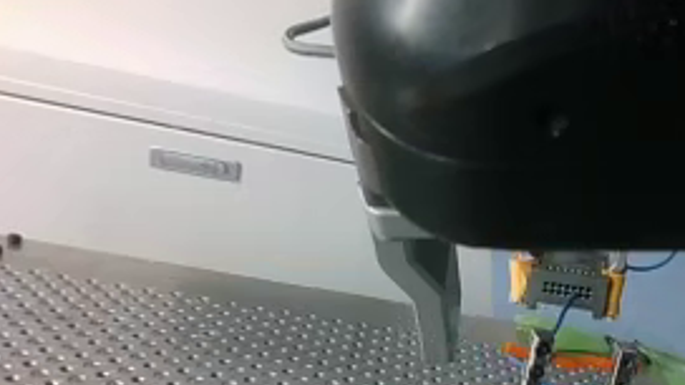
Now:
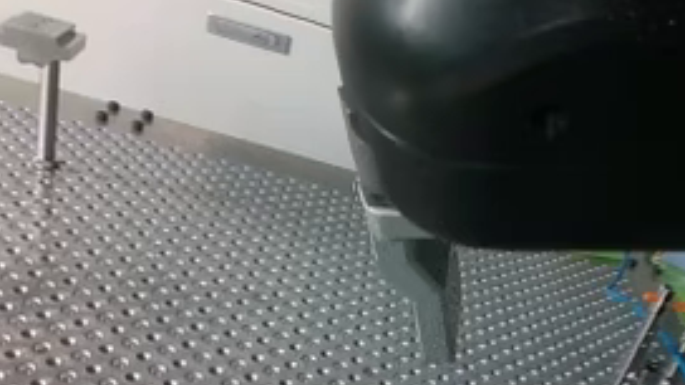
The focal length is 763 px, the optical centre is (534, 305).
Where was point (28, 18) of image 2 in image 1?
out of view
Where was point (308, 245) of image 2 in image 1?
[174, 363]
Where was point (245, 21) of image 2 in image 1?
[190, 150]
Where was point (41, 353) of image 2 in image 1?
out of view
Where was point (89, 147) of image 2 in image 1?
out of view
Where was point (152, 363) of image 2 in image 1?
out of view
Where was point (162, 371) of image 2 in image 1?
out of view
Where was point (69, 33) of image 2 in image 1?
out of view
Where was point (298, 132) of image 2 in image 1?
[256, 261]
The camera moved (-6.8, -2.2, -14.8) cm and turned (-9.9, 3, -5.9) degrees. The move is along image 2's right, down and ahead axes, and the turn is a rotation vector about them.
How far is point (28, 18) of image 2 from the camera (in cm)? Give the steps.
In image 1: out of view, so can't triangulate
Depth: about 51.7 cm
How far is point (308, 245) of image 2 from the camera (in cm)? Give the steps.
In image 1: (174, 363)
Lens distortion: small
Without the rotation = (174, 363) rotated by (9.9, -3, 5.9) degrees = (124, 190)
Parallax in x = 124 - 308 = -184 px
Pixels from centre = 124 - 534 = -410 px
Depth = (focal length * move right - pixels from centre * move ahead) / parallax = (763 * (-6.8) - (-410) * (-14.8)) / (-184) = (-5188.4 - 6068) / (-184) = -11256.4 / (-184) = 61.2 cm
